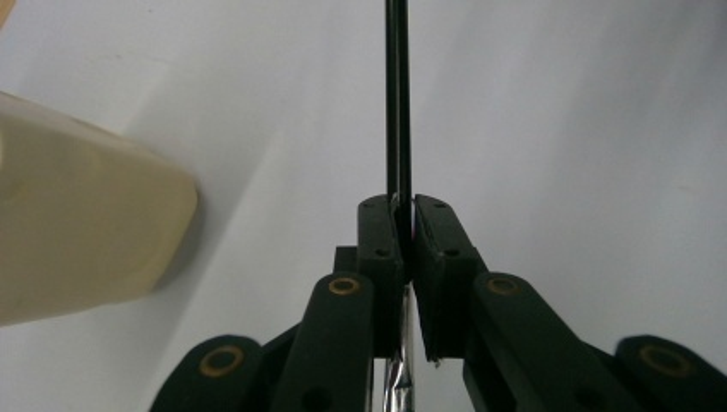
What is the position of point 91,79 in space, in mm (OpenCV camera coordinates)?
(-180, -83, 244)

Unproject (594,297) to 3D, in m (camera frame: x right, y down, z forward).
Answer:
(0.111, 0.044, 0.179)

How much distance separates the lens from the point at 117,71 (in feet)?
0.79

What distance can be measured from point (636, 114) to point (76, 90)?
1.096ft

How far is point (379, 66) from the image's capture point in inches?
8.25

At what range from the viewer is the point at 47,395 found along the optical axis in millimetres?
227

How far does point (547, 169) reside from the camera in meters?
0.19

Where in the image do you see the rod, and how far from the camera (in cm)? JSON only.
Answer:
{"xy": [396, 103], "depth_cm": 9.4}

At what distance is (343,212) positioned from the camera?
0.20m

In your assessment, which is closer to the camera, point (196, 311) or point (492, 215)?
point (492, 215)

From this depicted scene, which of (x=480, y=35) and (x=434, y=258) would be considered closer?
(x=434, y=258)

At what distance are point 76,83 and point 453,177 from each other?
0.25m

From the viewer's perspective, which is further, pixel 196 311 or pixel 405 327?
pixel 196 311

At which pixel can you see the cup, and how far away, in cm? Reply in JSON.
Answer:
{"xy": [84, 232], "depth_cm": 15.0}

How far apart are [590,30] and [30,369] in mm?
381

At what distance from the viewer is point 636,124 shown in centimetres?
18.3

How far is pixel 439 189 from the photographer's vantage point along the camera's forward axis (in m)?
0.20

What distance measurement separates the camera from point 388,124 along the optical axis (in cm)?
9.5

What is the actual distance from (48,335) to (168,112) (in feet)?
0.52
